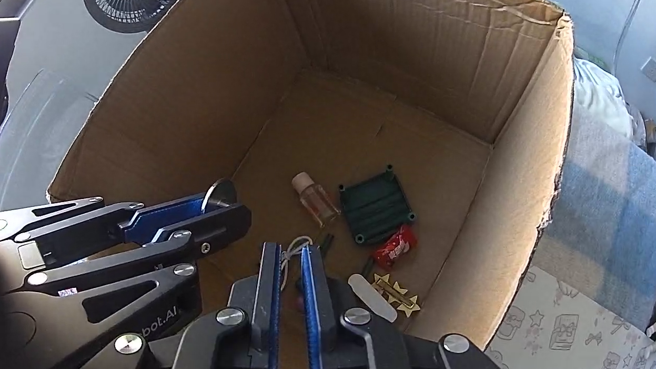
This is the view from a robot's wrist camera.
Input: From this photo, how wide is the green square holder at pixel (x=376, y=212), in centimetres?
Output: 6.7 centimetres
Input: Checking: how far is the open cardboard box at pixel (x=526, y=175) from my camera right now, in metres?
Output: 0.149 metres
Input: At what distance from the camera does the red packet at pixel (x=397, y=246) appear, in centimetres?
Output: 29.4 centimetres
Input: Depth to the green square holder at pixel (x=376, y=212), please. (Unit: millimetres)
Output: 320 millimetres
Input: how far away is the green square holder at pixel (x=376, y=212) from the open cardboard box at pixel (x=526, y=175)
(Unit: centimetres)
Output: 18.2 centimetres
